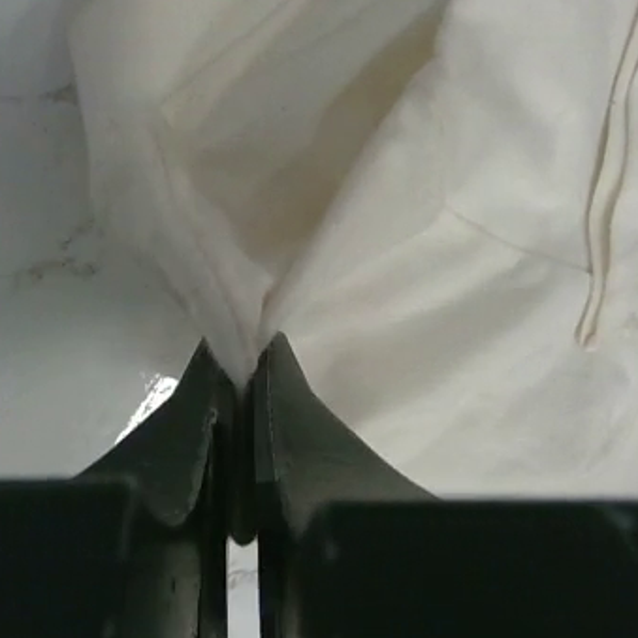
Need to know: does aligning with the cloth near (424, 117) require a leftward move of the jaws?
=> Nope.
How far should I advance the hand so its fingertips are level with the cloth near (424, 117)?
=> In the pointing direction, the distance still to close between the jaws and the cloth near (424, 117) is 5.5 cm.
